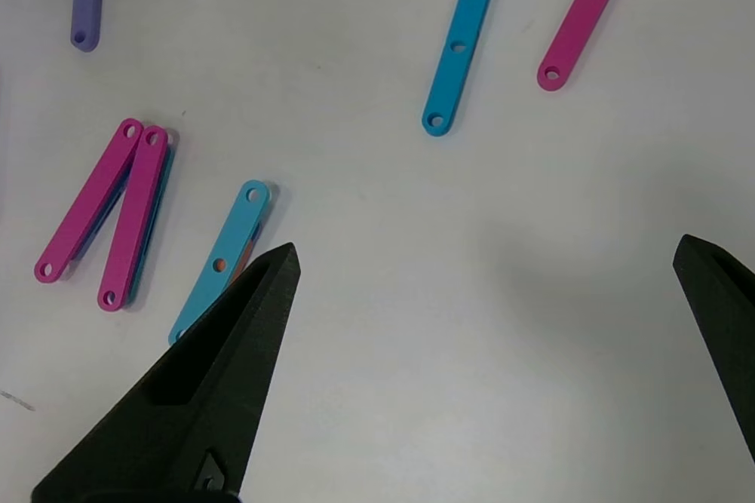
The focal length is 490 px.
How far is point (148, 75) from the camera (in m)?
0.357
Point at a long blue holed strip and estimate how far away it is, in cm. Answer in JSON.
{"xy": [225, 262], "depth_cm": 31.3}
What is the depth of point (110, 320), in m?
0.334
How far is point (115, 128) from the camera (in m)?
0.355
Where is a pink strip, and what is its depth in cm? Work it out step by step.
Location: (152, 147)
Edge pixels: (109, 310), (158, 127)
Span in pixels = √((158 - 109)² + (310 - 127)²) = 189 px
Real span ≈ 12.8 cm
Depth = focal length · real span / span in pixels = 490 · 12.8 / 189 = 33.2 cm
